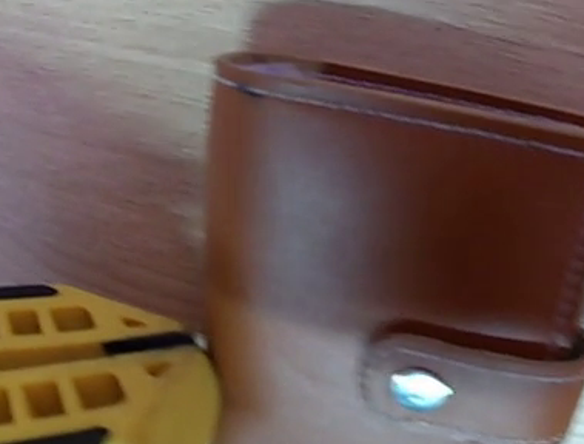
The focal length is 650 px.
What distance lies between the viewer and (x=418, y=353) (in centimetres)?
11.4

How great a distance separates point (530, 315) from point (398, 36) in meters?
0.06

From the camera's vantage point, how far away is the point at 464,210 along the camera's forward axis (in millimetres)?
105

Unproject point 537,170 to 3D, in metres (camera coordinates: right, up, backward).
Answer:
(0.039, 0.008, -0.098)

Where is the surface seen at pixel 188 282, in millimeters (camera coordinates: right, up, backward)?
(-25, -15, -155)

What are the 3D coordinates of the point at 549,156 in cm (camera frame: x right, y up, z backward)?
(4.0, 1.0, -9.6)

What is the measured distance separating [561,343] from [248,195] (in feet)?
0.20

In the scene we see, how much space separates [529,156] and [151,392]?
8.2 centimetres

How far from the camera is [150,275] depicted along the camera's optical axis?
15.8cm

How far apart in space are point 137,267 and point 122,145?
0.101ft

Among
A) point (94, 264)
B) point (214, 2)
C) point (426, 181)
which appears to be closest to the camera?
point (426, 181)

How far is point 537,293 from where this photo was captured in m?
0.10

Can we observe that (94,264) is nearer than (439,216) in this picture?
No

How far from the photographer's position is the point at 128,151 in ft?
0.48

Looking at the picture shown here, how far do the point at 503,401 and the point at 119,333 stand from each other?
0.08m

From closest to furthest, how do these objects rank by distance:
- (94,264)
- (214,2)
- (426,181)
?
(426,181) < (214,2) < (94,264)

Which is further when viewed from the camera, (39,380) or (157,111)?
(157,111)

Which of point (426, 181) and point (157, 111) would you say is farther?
point (157, 111)

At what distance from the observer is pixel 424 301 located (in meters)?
0.11

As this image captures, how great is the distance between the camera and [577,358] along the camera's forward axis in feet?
0.36

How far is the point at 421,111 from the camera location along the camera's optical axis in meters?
0.10

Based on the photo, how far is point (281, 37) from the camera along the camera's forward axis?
0.407ft

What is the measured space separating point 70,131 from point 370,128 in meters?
0.08
